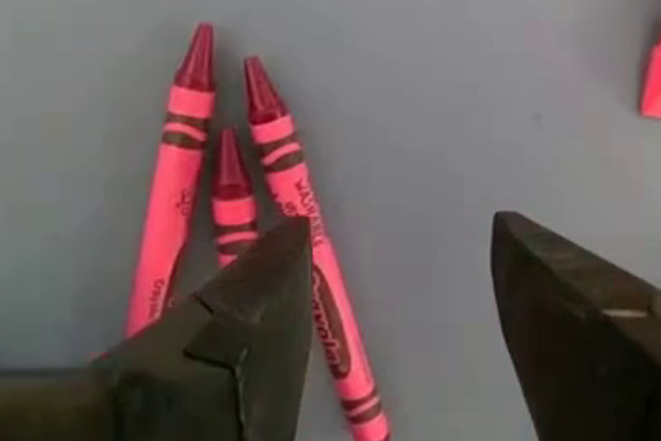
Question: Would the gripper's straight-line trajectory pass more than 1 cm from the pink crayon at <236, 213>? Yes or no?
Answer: Yes

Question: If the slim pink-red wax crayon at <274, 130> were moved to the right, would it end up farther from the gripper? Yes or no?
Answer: No

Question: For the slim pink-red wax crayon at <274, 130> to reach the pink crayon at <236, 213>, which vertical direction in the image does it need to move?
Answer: Down

